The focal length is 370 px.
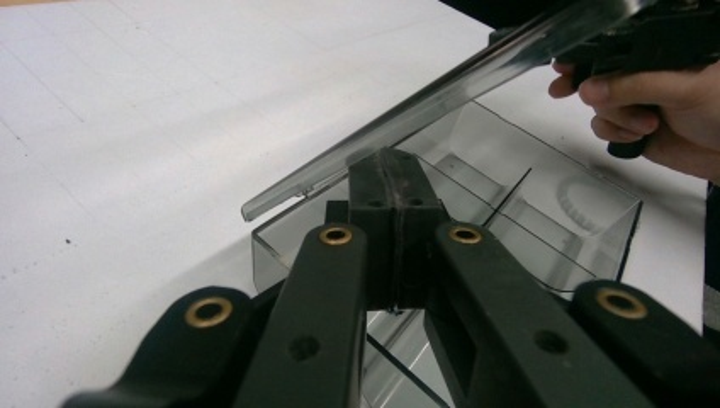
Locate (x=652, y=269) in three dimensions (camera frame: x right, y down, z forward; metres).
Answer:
(0.198, 0.044, 0.248)

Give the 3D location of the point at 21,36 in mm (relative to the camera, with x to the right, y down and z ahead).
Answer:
(-236, -117, 256)

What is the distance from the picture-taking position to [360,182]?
0.096 m

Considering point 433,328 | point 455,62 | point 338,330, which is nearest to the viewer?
point 338,330

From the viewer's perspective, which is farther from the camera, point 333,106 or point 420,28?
point 420,28

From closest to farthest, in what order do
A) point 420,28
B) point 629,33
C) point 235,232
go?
1. point 235,232
2. point 629,33
3. point 420,28

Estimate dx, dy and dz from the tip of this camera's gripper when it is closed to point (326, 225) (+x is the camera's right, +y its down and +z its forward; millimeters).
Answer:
(-12, 9, -26)

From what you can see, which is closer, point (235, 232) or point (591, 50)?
point (235, 232)

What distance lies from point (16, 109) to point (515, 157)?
30.4 cm

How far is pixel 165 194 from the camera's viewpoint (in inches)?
7.63

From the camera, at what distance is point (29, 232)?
16.3 centimetres

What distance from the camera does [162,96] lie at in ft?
0.815

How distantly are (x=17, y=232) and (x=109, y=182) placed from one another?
43 millimetres

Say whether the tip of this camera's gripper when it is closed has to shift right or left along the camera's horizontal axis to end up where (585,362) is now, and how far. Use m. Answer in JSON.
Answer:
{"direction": "right", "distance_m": 0.025}

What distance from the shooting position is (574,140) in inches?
13.37

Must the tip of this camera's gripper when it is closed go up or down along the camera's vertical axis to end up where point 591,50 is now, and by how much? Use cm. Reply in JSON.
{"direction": "up", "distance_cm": 8.9}

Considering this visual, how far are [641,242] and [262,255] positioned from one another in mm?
272

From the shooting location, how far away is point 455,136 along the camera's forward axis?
26.6cm

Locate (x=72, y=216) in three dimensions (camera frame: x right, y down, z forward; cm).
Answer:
(-13.6, 0.6, 17.3)

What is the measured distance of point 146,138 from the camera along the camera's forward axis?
0.218 metres

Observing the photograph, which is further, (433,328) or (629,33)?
(629,33)

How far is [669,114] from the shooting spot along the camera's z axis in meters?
0.240

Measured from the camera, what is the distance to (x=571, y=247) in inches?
9.41

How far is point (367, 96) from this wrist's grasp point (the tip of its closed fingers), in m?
0.219

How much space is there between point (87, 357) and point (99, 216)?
0.070m

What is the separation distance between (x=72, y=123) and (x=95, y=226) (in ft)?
0.273

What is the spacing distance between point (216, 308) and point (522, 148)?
225mm
